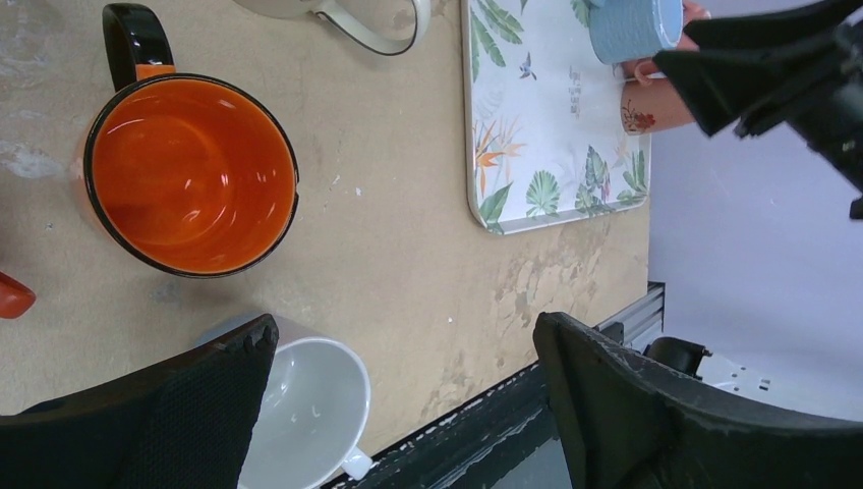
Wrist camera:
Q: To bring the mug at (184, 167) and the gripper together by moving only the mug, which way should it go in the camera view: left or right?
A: right
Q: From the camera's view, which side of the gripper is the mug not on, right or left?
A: right
